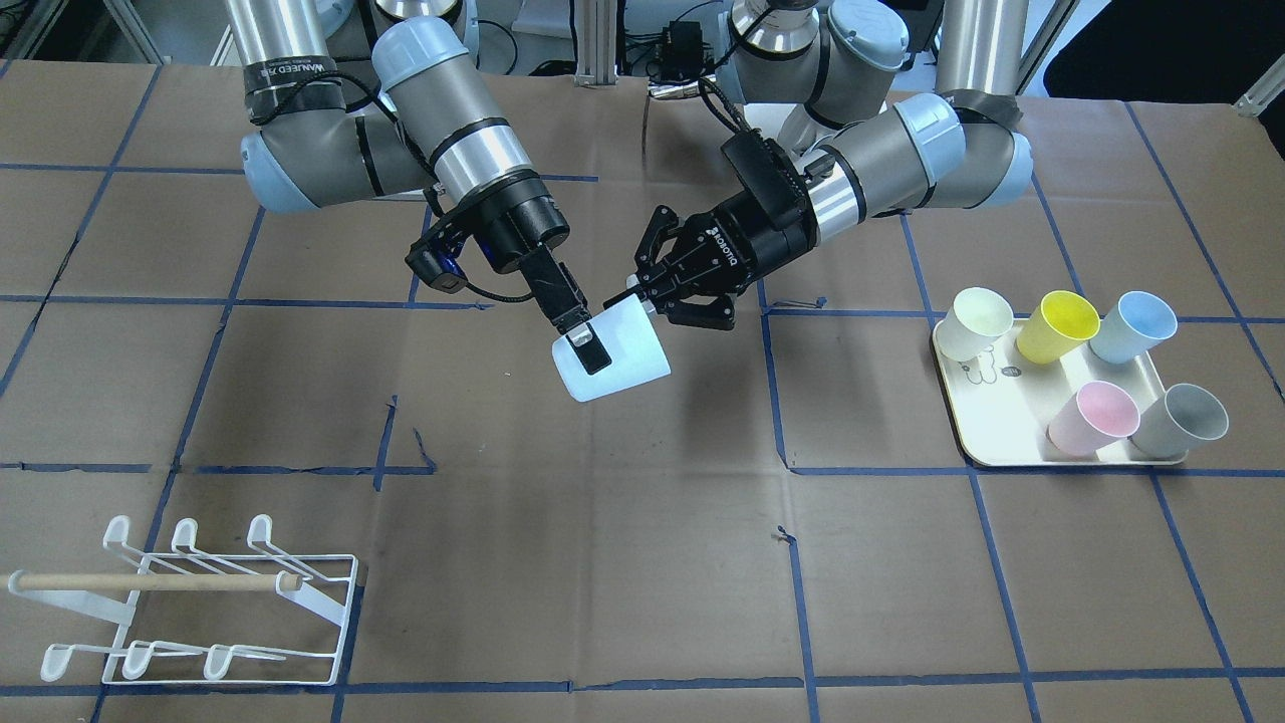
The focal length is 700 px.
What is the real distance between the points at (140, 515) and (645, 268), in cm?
65.9
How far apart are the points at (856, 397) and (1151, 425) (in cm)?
35.4
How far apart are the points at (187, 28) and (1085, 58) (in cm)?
309.1
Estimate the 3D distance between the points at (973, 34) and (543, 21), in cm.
195.1
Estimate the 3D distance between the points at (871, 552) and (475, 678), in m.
0.466
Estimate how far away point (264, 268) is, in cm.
98.1
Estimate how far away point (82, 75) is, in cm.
115.4
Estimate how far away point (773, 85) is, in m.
0.953
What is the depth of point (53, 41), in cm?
233.4
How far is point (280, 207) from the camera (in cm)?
65.5
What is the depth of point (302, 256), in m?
0.991
